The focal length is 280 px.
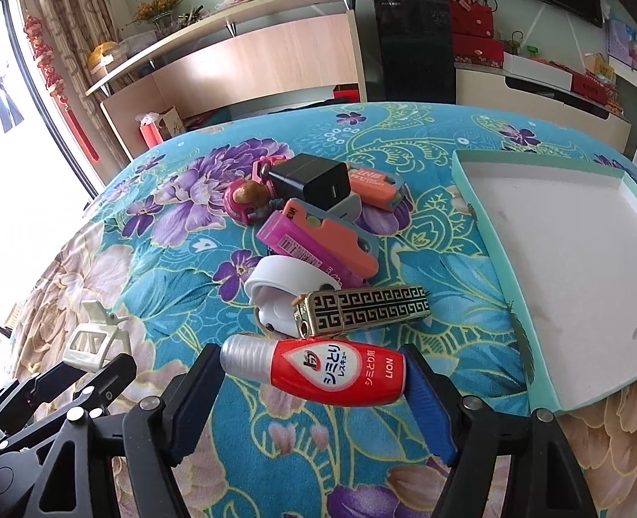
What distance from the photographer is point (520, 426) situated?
0.06m

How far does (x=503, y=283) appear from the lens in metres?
0.15

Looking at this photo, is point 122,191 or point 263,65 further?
point 263,65

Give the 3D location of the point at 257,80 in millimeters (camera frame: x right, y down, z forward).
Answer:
(-319, -972, 1247)

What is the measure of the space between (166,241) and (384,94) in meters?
1.25

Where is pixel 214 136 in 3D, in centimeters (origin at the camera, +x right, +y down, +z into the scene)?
(-17.8, -21.7, 42.7)

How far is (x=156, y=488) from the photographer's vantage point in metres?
0.04

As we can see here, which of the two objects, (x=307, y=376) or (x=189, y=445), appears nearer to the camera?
(x=189, y=445)

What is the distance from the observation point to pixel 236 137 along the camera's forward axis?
39.8 cm

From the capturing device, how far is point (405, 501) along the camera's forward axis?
0.09 m

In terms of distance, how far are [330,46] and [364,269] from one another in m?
1.38

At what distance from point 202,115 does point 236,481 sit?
178.8 centimetres

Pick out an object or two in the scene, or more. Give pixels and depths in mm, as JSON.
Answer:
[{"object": "black charger", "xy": [311, 181], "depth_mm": 185}, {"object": "gold patterned lighter", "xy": [361, 310], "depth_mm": 134}, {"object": "pink box", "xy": [309, 246], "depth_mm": 152}, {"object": "pink toy", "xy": [245, 197], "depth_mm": 219}, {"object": "shallow teal-edged white tray", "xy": [530, 321], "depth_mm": 110}, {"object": "red stain-remover bottle", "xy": [327, 373], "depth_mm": 96}]

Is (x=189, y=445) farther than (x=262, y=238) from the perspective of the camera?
No

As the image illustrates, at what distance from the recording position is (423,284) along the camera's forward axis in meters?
0.17

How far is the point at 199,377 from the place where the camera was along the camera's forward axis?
0.279 feet

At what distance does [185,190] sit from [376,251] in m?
0.26

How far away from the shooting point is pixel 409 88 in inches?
40.77
